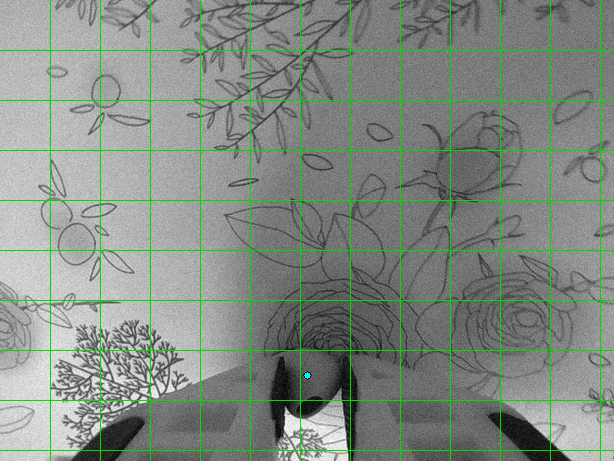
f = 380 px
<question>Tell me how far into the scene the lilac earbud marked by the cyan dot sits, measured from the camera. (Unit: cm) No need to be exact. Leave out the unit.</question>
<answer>9</answer>
